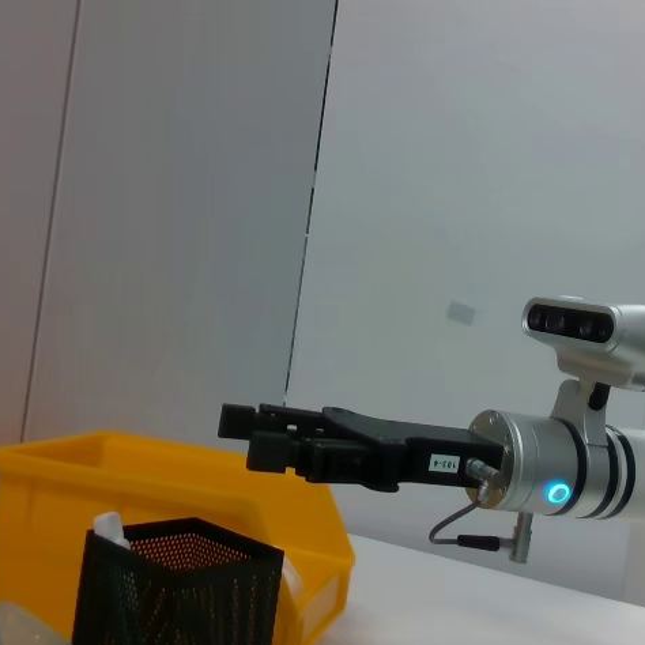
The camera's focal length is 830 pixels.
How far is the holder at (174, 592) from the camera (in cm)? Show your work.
Physical size ≈ 9.6 cm
Edges: (79, 585), (279, 585)
Size in the image = 279 - 79 = 200 px
Depth = focal length · physical size / size in the image = 830 · 9.6 / 200 = 39.8 cm
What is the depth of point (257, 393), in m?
0.93
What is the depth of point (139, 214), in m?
0.71
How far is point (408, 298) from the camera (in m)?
0.94
